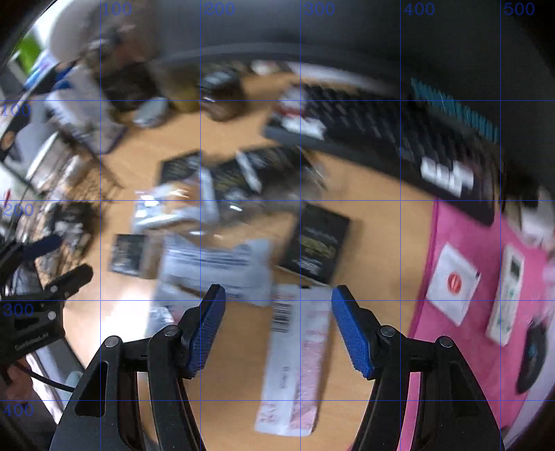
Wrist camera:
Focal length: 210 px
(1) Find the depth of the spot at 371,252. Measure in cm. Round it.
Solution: Roughly 18cm from the viewpoint.
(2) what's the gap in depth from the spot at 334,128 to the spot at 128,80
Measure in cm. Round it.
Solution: Around 5cm, I think.
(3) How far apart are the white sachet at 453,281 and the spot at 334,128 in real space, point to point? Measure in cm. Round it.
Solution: Estimated: 20cm.
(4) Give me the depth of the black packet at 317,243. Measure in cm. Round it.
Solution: 17cm.
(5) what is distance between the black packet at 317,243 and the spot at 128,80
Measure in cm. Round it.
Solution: I get 44cm.
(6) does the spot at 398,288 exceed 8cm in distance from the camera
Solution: yes
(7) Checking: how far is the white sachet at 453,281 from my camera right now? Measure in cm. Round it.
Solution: 15cm or so.
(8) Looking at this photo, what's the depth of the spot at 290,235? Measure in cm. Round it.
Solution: Roughly 18cm.
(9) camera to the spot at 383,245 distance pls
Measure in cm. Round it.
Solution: Estimated at 19cm.
